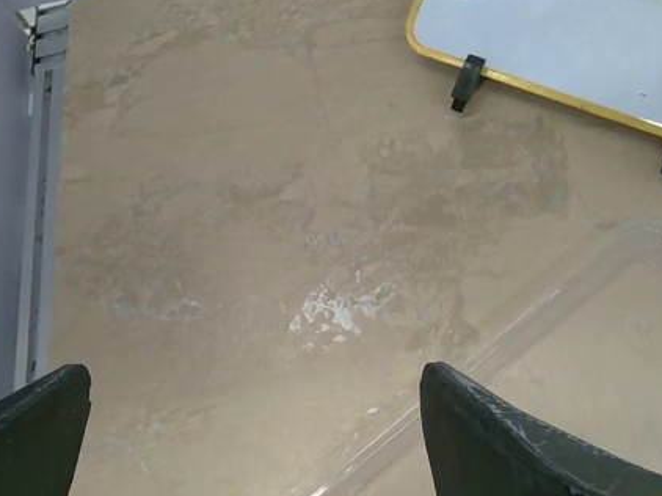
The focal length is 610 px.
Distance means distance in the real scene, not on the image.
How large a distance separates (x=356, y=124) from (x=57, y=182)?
0.853 feet

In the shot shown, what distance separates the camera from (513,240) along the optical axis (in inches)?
16.76

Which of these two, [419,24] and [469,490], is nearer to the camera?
[469,490]

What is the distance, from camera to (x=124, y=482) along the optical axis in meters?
0.395

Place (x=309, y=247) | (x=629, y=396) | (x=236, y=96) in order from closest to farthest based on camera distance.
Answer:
(x=629, y=396) → (x=309, y=247) → (x=236, y=96)

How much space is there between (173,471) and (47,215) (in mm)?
247

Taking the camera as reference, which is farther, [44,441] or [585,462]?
[44,441]

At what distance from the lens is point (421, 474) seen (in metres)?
0.375

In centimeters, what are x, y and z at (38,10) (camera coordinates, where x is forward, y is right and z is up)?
(59.0, -28.9, 23.5)

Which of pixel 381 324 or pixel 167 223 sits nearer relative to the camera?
pixel 381 324

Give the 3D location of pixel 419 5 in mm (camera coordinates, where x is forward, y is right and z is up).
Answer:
(457, 64, 176)

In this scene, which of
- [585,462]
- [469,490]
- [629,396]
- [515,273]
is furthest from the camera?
[515,273]

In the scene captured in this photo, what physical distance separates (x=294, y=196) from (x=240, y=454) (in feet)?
0.621

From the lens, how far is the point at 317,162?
1.543 ft

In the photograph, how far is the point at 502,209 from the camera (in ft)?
1.429

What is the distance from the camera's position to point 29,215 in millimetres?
507

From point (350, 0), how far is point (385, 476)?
0.381 meters

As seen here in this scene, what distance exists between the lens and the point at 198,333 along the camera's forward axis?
0.429 m

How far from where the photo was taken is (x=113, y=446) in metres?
0.405

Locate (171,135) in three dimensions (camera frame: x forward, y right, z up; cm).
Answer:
(49.8, -13.1, 9.2)

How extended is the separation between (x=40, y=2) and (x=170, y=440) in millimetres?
448

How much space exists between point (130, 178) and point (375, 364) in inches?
9.77

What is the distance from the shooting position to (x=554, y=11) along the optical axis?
16.80 inches
